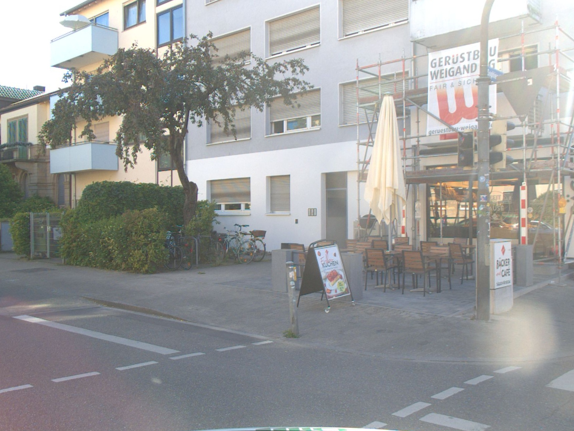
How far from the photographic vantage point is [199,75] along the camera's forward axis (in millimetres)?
14943

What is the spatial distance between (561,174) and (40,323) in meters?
10.9

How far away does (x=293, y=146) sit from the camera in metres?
21.2

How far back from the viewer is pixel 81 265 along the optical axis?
17.5m

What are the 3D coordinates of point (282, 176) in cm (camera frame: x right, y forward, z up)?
(-17, 2187, 140)

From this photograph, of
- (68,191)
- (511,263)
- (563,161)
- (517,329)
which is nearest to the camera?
(517,329)

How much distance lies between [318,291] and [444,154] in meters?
8.50

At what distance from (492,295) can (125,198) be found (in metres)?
12.5

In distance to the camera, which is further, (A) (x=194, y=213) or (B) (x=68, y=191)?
(B) (x=68, y=191)

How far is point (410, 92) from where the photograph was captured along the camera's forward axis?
18122 mm

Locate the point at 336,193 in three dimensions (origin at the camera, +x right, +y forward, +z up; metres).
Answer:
(1.84, 21.56, 0.80)

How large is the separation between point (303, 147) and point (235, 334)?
13114 mm

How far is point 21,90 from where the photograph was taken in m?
42.6

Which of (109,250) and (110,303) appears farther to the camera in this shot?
(109,250)

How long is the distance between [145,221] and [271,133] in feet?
27.1

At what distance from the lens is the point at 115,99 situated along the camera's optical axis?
14274 mm

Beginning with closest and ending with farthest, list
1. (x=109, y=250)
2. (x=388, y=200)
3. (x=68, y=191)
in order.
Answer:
(x=388, y=200) → (x=109, y=250) → (x=68, y=191)

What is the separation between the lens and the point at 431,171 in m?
18.2

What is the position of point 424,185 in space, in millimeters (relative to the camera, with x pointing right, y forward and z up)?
(4188, 17751, 877)

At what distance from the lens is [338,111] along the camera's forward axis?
783 inches

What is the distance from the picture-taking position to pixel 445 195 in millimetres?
18150

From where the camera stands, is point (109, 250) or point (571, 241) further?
point (109, 250)

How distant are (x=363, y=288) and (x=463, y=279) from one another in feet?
8.15
